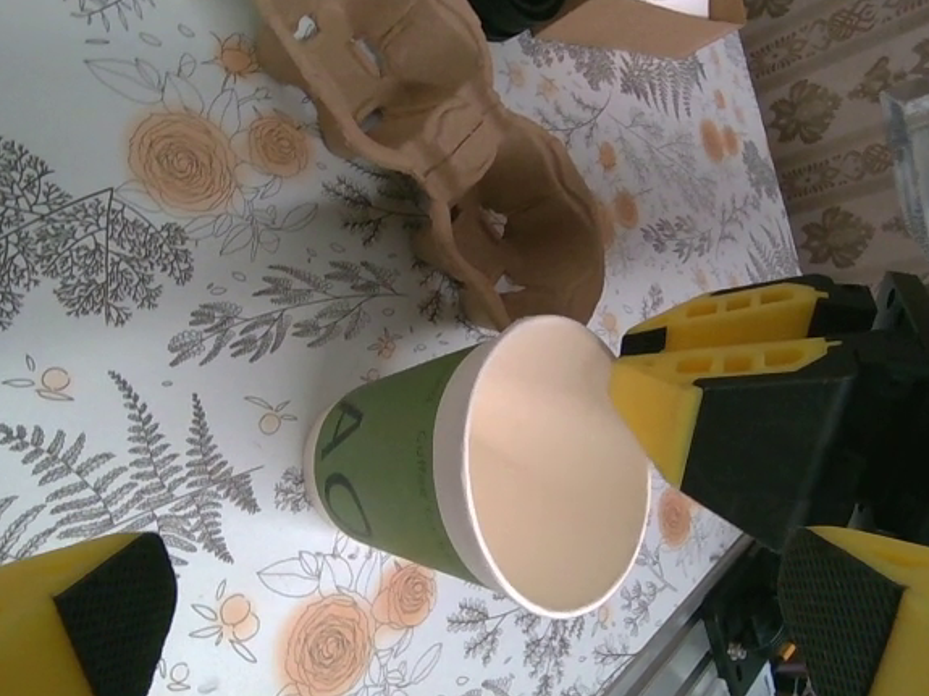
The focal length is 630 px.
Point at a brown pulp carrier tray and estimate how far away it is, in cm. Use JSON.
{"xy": [370, 28], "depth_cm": 29.4}
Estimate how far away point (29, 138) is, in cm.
20.3
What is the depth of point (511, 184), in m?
0.32
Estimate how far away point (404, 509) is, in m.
0.19
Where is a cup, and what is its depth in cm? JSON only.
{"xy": [521, 514], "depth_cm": 22.1}
